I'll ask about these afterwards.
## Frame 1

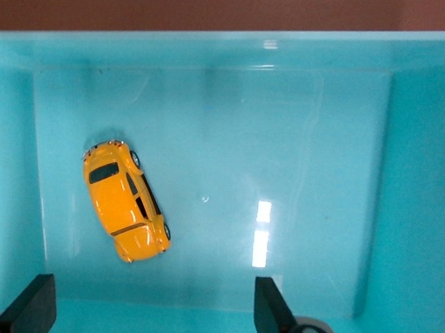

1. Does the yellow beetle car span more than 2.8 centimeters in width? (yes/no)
yes
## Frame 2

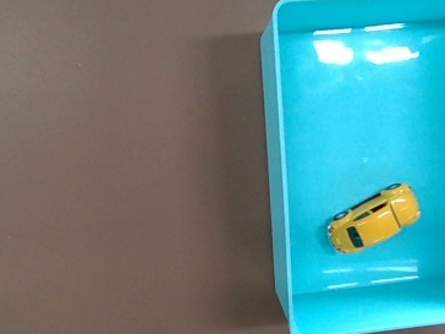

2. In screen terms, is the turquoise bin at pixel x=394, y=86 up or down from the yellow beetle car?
up
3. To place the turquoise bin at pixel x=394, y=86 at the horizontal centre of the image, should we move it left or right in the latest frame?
left
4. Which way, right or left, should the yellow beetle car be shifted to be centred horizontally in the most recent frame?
left
